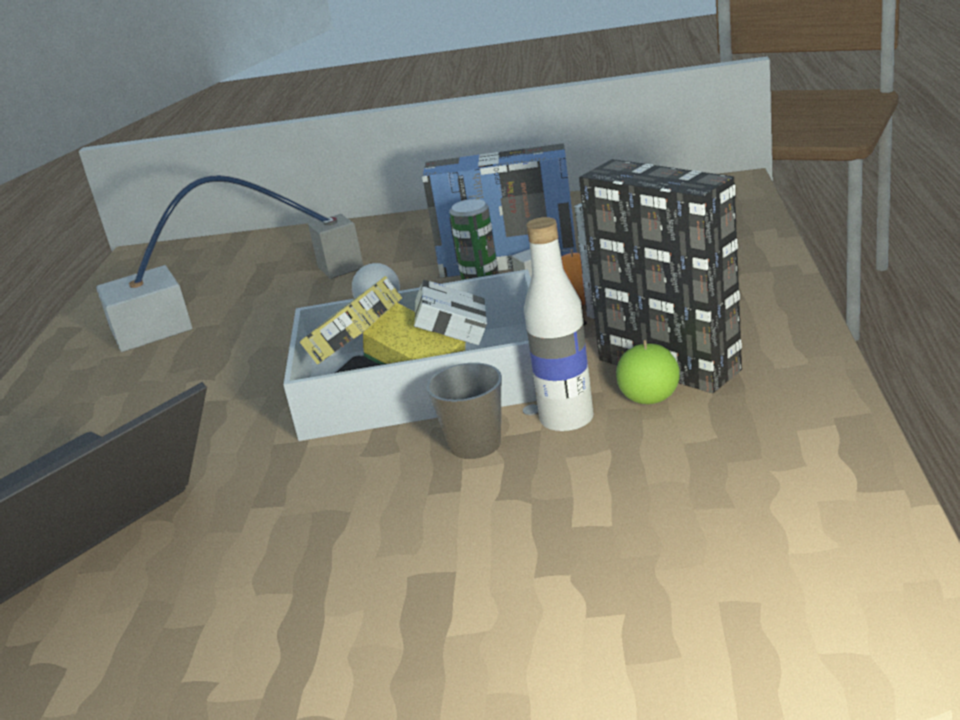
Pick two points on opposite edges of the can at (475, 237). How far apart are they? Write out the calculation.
Actual size ≈ 4.9 cm
Opposite edges: (455, 241), (492, 235)
Size in pixels = √((492 − 455)² + (241 − 235)²) = 37 px
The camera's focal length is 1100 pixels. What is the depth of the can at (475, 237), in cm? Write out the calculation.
Distance from the camera = focal length × actual size ÷ size in pixels = 1100 × 4.9 ÷ 37 = 145.7 cm
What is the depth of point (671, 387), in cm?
119.7
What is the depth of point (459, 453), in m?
1.181
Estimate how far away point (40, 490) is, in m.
0.971
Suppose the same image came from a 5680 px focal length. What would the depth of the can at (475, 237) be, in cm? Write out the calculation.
Distance from the camera = focal length × actual size ÷ size in pixels = 5680 × 4.9 ÷ 37 = 752.2 cm
